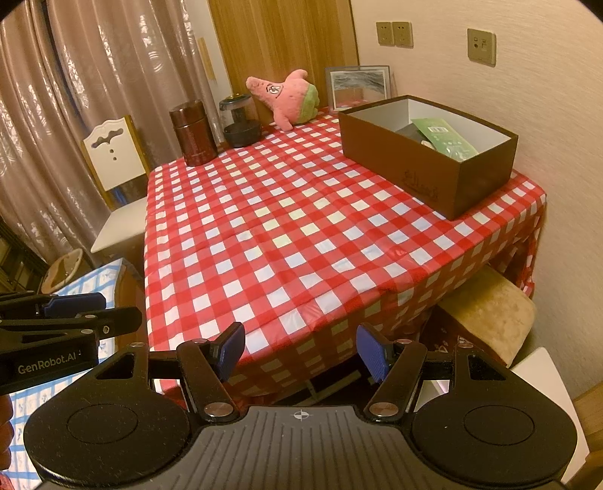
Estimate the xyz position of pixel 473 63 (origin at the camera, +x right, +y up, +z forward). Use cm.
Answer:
(44.0, 49.8, 48.3)

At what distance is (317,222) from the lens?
1.691ft

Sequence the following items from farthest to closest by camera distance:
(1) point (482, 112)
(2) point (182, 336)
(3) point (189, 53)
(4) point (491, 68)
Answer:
(3) point (189, 53)
(1) point (482, 112)
(4) point (491, 68)
(2) point (182, 336)

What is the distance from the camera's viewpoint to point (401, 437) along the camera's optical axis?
4.7 centimetres

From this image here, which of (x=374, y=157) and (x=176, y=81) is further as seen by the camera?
(x=176, y=81)

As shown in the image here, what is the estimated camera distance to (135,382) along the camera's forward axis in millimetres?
61

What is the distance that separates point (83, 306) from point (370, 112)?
708 millimetres

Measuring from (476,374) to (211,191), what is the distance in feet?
2.28

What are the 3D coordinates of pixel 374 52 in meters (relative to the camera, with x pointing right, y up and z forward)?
(0.269, 0.751, 0.794)

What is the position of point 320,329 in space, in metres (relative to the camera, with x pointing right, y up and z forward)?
(0.028, -0.094, 0.368)

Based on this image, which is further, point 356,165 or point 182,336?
point 356,165

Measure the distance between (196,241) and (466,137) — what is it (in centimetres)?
66.5

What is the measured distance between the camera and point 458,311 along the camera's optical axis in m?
0.54

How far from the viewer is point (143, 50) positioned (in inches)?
43.09

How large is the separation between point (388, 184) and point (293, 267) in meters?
0.29

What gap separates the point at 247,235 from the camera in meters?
0.52

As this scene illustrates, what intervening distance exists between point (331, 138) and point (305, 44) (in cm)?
41.8

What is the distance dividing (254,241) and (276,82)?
67.9 centimetres

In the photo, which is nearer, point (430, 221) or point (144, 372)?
point (144, 372)

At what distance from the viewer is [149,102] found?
4.375 feet

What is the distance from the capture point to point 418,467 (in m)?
0.04

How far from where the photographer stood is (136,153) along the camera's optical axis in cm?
131.2

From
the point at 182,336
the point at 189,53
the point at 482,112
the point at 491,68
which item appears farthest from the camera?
the point at 189,53
